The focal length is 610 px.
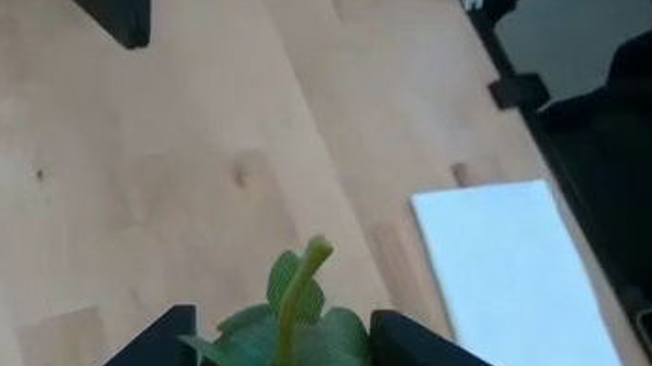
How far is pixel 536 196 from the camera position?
48.7 centimetres

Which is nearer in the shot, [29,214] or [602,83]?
[29,214]

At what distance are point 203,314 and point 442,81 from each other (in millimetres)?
277

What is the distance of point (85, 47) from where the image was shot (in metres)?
0.403

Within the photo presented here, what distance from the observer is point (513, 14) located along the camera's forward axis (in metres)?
0.585

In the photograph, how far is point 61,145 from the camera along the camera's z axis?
368 mm

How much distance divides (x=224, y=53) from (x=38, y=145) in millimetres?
150

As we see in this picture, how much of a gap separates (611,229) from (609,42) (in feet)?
0.682

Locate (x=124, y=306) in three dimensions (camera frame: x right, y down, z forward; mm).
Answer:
(-118, 73, 341)

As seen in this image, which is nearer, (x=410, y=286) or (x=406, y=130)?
(x=410, y=286)

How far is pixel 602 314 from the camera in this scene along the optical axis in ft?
1.531

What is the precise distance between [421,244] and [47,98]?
0.890ft

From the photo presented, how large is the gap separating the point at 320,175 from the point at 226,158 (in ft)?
0.221

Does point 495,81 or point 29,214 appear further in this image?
point 495,81

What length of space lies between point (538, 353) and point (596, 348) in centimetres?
4.7

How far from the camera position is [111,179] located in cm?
37.1

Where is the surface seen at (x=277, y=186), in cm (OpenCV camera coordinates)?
(-3.4, 0.3, 41.4)

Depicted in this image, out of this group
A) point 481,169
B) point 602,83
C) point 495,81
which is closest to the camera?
point 481,169

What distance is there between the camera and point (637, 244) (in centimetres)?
50.6

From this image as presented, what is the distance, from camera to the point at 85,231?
35.1 cm

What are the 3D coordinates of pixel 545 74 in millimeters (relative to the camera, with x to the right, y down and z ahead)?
(186, -92, 567)

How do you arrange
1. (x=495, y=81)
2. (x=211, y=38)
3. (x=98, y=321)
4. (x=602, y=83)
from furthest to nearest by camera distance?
(x=602, y=83), (x=495, y=81), (x=211, y=38), (x=98, y=321)

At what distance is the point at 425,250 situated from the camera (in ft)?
1.435
